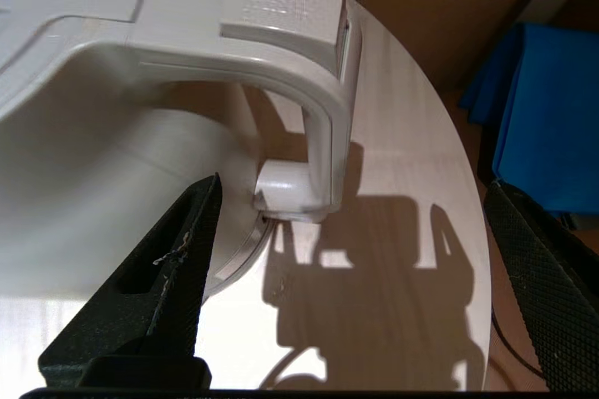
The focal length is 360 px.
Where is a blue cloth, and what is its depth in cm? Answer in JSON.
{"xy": [577, 92], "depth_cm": 45.5}
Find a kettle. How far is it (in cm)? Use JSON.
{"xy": [148, 40], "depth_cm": 7.0}
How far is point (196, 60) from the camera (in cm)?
7.5
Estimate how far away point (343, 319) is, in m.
0.217
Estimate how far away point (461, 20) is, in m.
0.520
